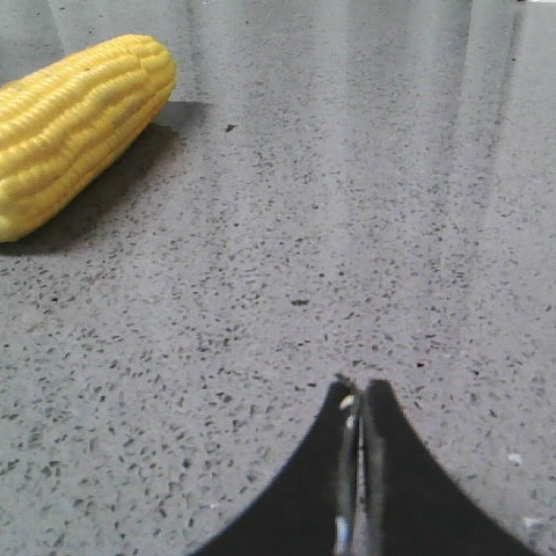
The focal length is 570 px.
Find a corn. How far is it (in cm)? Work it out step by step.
Pixel: (68, 129)
Edge pixels: (39, 70), (94, 180)
Size in the image = sqrt((94 - 39)**2 + (180 - 70)**2) = 123 px
Actual size ~ 5.1 cm
Distance = focal length * actual size / size in the image = 570 * 5.1 / 123 = 23.6 cm
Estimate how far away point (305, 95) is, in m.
0.36
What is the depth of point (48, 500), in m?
0.14
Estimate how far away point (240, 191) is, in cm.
26.3
